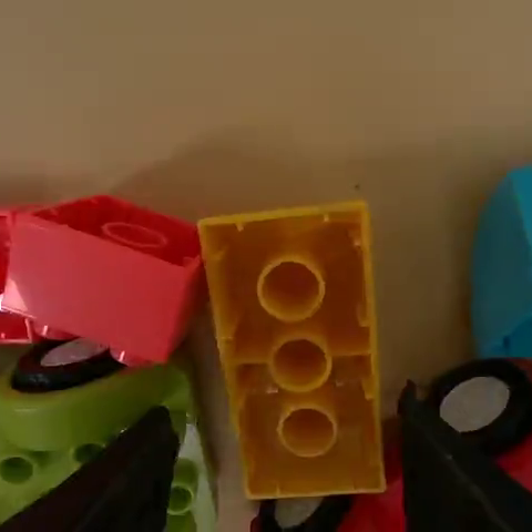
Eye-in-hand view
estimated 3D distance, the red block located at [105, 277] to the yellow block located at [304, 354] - 1.7 inches
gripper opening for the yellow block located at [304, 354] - 1.2 inches
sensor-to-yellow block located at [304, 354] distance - 3.7 inches
